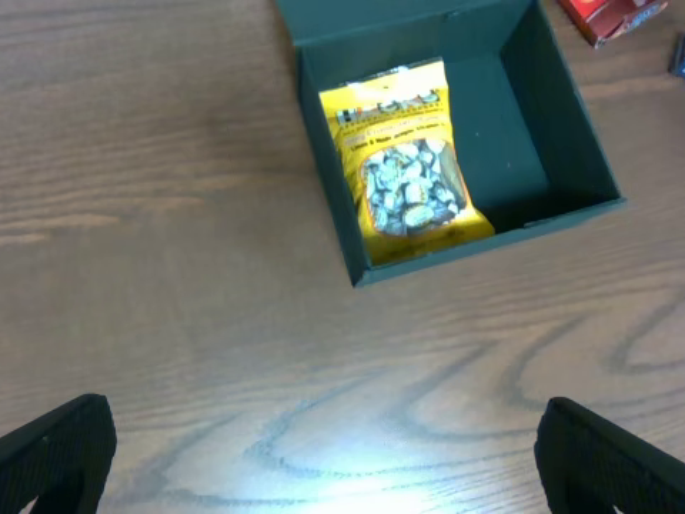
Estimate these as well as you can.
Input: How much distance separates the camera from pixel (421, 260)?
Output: Roughly 0.34 metres.
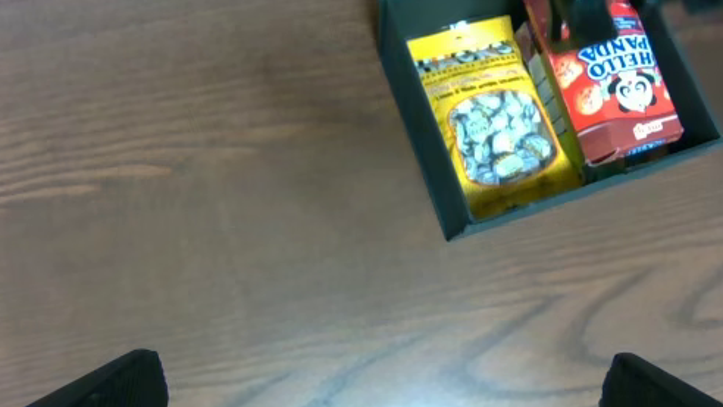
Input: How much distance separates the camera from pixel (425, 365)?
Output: Roughly 0.37 metres.
